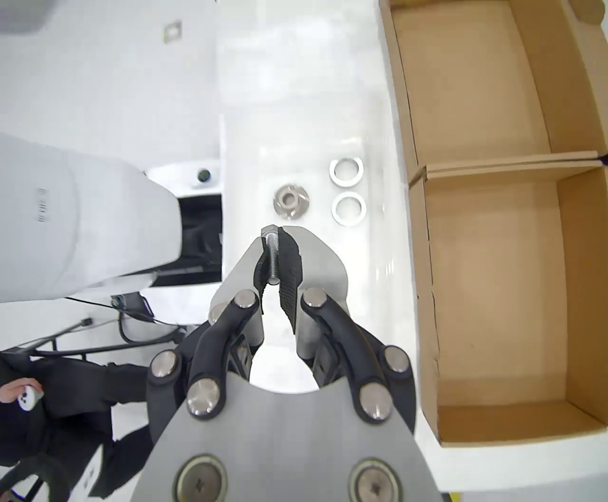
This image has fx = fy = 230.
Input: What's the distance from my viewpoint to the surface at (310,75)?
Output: 36.6 cm.
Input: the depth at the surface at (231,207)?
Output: 39.2 cm.
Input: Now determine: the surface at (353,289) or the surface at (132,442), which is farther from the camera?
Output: The surface at (132,442).
